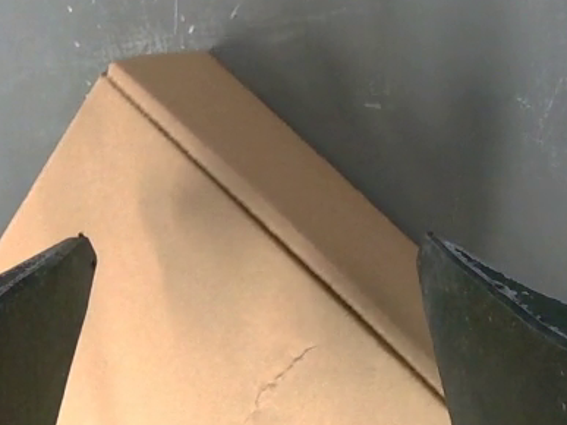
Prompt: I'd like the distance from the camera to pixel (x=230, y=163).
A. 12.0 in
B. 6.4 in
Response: B

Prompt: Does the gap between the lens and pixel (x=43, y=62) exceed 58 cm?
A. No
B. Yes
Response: A

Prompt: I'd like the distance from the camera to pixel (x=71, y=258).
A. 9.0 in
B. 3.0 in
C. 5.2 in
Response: C

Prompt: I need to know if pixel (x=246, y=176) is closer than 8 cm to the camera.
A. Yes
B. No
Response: B

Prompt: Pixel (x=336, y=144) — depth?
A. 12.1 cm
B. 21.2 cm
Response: B

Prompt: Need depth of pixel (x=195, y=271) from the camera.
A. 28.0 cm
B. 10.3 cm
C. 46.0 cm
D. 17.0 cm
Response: D

